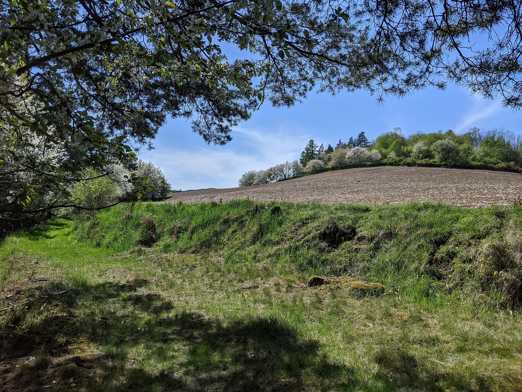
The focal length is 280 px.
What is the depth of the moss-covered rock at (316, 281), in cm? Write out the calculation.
Endpoints: (307, 283), (327, 281)
Actual size ≈ 41.9 cm
Apparent size = sqrt((327 - 307)^2 + (283 - 281)^2) = 20 px
Depth = focal length * actual size / apparent size = 280 * 41.9 / 20 = 586.6 cm
